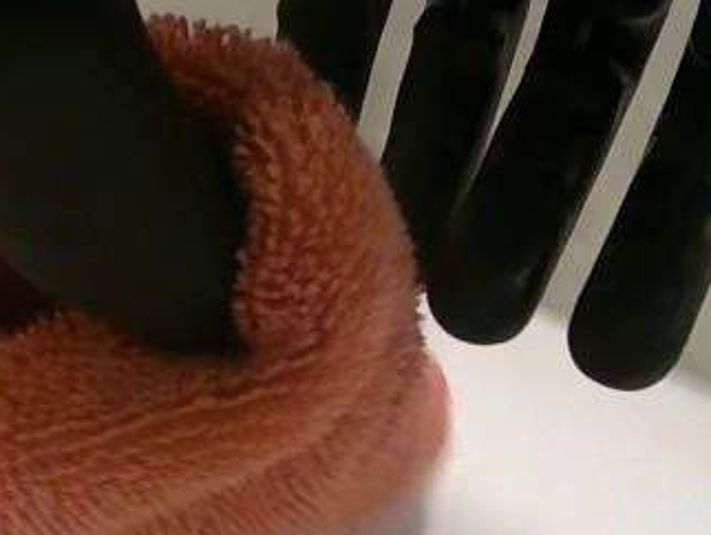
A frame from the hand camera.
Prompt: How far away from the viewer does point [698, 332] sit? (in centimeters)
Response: The depth of point [698, 332] is 58.7 centimeters.

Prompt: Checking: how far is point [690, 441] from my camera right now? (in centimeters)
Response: The z-distance from the camera to point [690, 441] is 46.6 centimeters.

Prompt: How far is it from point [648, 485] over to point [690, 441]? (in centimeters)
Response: Taking depth into account, point [648, 485] and point [690, 441] are 7.2 centimeters apart.

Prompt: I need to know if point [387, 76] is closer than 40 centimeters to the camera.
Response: No

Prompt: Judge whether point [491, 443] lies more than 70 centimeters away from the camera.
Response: No

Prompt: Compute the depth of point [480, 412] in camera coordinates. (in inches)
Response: Point [480, 412] is at a depth of 16.8 inches.

